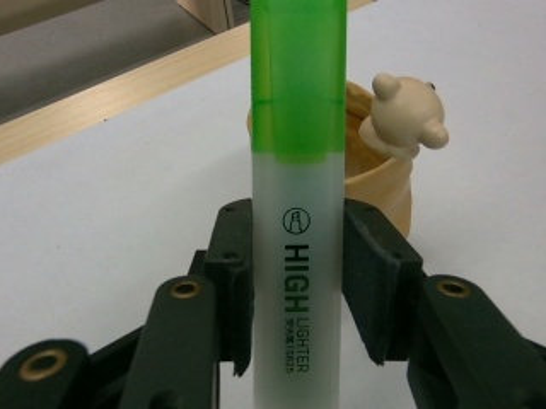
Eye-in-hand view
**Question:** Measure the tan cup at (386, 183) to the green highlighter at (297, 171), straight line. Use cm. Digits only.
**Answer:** 8.0

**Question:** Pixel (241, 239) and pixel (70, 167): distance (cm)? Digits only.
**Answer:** 24.9

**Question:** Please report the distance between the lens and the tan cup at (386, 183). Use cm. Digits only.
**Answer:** 15.4

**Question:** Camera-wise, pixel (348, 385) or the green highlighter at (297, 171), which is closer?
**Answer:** green highlighter at (297, 171)

